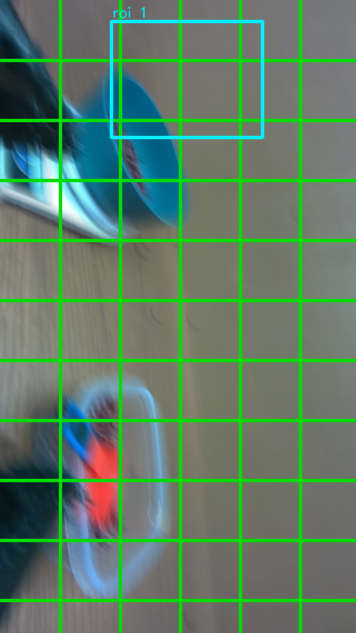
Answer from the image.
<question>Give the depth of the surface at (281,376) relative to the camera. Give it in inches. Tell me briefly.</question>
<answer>About 21.9 in from the camera.</answer>
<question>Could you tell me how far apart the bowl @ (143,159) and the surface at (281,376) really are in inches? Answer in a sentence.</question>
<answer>I get 16.2 in.</answer>
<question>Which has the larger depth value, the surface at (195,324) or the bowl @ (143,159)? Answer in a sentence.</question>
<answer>It's the surface at (195,324).</answer>
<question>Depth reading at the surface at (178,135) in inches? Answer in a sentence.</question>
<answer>It's 28.5 in away.</answer>
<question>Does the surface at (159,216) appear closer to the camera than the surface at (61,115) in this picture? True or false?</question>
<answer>False</answer>
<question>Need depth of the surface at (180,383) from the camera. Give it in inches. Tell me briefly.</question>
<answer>22.0 in or so.</answer>
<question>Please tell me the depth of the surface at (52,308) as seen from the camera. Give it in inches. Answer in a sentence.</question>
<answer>Its depth is about 13.1 in.</answer>
